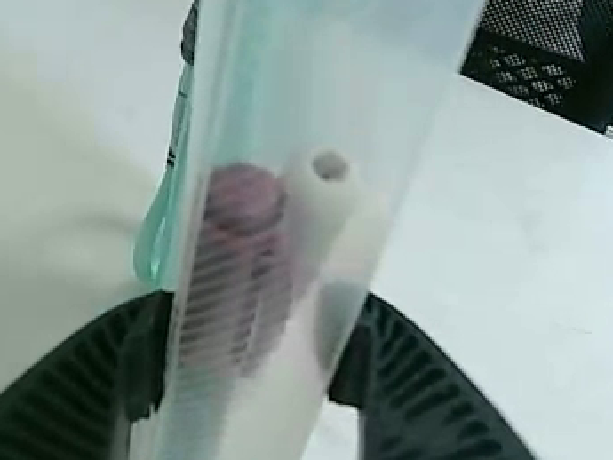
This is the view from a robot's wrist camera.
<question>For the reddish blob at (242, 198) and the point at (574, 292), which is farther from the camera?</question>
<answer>The point at (574, 292), it's more distant.</answer>
